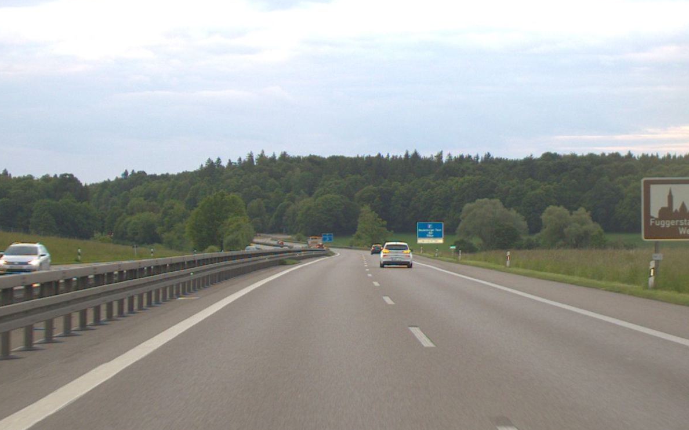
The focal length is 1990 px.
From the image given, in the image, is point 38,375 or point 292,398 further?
point 38,375

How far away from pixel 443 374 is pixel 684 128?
4305 cm

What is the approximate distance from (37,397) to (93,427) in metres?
2.74

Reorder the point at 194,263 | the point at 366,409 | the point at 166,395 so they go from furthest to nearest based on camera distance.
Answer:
the point at 194,263 → the point at 166,395 → the point at 366,409

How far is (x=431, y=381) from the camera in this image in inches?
824

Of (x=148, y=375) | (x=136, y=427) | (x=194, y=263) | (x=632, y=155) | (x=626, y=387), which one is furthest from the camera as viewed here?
(x=632, y=155)

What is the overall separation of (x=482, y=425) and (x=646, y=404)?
284cm

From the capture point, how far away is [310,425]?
1594cm

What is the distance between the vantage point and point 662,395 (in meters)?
19.4

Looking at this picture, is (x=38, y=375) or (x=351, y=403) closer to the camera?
(x=351, y=403)

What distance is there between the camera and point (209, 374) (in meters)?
21.6

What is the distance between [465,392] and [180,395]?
113 inches

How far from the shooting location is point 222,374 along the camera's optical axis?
850 inches

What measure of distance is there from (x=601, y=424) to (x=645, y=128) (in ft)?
159

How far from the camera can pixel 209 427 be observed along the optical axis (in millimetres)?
15787

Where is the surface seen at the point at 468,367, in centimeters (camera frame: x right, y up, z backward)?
(145, -177, -2318)

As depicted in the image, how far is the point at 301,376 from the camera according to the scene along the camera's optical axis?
21540 millimetres

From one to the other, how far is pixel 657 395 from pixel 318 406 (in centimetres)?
353

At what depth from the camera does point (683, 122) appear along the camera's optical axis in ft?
209

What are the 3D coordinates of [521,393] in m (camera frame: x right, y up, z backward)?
(1.73, -1.74, -19.46)

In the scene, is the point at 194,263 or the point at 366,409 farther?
the point at 194,263

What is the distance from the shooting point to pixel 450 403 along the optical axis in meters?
18.3

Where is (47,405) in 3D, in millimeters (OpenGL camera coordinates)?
(-2651, -1689, -17721)
